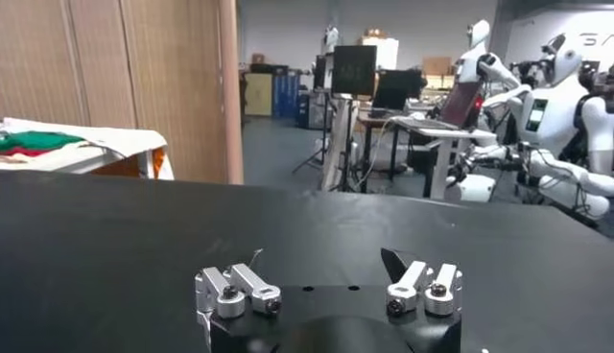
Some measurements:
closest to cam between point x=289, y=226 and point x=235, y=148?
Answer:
point x=289, y=226
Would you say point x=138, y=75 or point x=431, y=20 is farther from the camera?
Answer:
point x=431, y=20
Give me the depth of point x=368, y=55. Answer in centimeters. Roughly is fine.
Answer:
209
